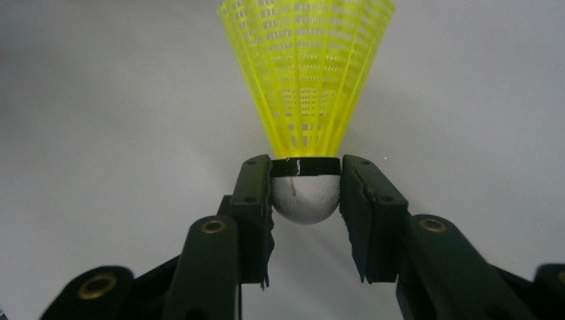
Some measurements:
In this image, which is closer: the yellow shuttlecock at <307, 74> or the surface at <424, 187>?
yellow shuttlecock at <307, 74>
